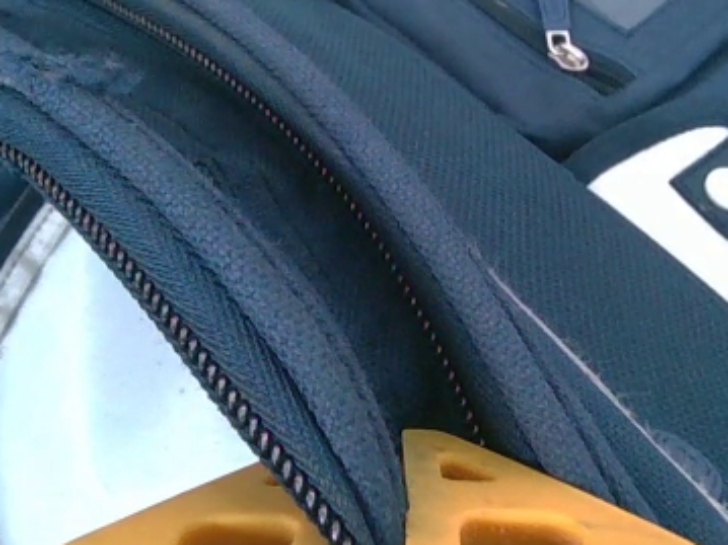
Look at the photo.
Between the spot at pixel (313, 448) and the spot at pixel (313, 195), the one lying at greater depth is the spot at pixel (313, 195).
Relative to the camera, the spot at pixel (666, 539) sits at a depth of 2.8 in.
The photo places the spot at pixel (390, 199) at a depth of 3.5 in.
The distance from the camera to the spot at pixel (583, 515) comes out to 2.9 in.
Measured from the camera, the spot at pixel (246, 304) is 2.8 in away.
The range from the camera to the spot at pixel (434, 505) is 3.0 in.
